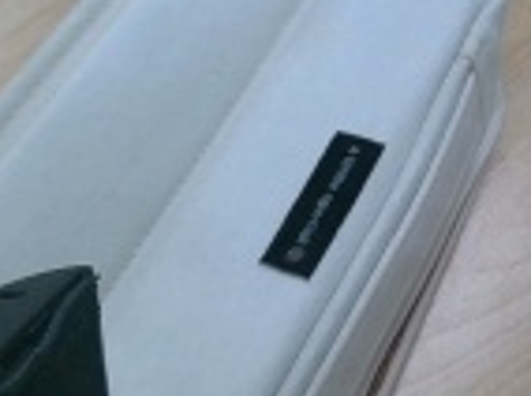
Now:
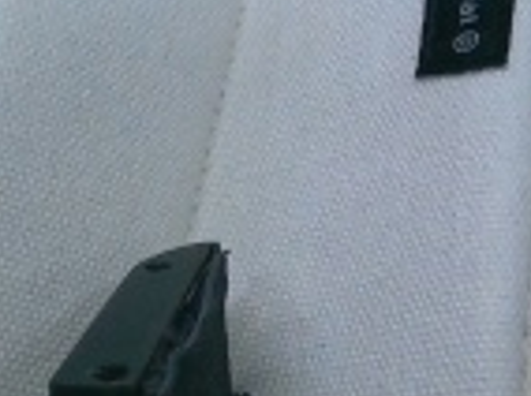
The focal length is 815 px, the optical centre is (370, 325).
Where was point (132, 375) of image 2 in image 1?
on the gripper
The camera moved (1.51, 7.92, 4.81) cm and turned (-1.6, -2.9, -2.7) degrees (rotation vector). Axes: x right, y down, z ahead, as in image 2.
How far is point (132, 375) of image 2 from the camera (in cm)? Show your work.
In image 1: it moves with the camera, so can't triangulate
Depth by eye: about 7.5 cm
